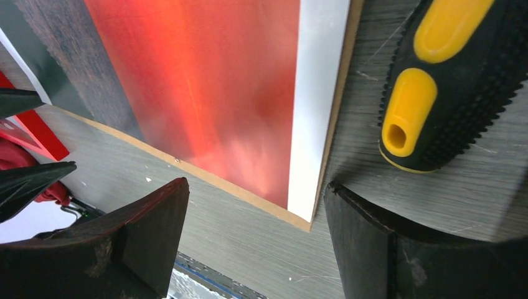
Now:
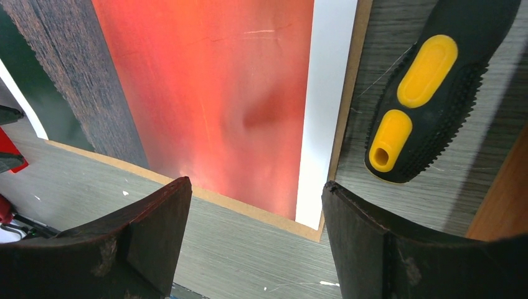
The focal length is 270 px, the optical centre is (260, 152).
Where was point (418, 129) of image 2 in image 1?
[446, 95]
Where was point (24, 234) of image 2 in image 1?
[79, 215]
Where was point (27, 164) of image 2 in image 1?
[68, 152]
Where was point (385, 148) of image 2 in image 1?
[401, 124]
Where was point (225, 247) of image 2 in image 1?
[246, 235]
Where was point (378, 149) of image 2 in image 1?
[392, 126]
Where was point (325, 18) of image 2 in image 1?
out of view
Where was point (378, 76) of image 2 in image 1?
[396, 27]
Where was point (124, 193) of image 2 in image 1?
[148, 179]
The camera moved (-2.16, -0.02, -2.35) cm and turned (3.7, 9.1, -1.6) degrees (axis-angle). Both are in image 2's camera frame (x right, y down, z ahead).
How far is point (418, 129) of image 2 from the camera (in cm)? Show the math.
Match in image 1: (446, 95)
Lens distortion: small
Without the rotation = (446, 95) rotated by (-3.7, -9.1, 1.6) degrees = (388, 121)
Shift in x = 388 - 418 = -30 px
Pixels from centre = 388 - 260 = 128 px
Depth = (focal length * move right - pixels from centre * move ahead) / shift = (270 * (-2.16) - 128 * (-2.35)) / (-30) = (-583.2 - (-300.8)) / (-30) = -282.4 / (-30) = 9.4 cm
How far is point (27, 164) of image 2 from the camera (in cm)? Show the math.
Match in image 1: (68, 152)
Lens distortion: small
Without the rotation = (68, 152) rotated by (-3.7, -9.1, 1.6) degrees = (-6, 164)
Shift in x = -6 - 27 = -33 px
Pixels from centre = -6 - 260 = -266 px
Depth = (focal length * move right - pixels from centre * move ahead) / shift = (270 * (-2.16) - (-266) * (-2.35)) / (-33) = (-583.2 - 625.1) / (-33) = -1208.3 / (-33) = 36.6 cm
